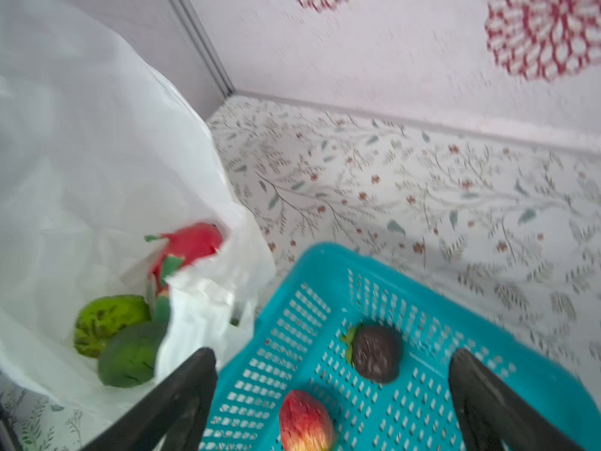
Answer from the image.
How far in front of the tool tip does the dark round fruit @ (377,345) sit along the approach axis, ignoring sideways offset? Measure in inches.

About 4.6in, forward only.

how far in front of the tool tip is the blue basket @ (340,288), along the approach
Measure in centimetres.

18.4cm in the pointing direction.

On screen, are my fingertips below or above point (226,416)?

The fingertips appear above point (226,416) in the image.

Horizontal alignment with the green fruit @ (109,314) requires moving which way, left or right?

It's left for the green fruit @ (109,314).

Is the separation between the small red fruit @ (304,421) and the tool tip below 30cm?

yes

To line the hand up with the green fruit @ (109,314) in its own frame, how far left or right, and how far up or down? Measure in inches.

To line the gripper up with the green fruit @ (109,314) in its own frame, it should move 10.1in to the left and 5.3in down.

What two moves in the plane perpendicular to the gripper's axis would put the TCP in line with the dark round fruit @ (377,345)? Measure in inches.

Go 1.9in to the right and 5.5in down.

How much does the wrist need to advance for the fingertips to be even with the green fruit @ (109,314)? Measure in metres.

Roughly 0.155m ahead of the tips.

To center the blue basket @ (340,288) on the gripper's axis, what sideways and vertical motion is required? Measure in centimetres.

The gripper should go 1.1cm to the right and 12.8cm down.

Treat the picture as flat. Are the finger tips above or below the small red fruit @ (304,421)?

The finger tips appear above the small red fruit @ (304,421) in the picture.

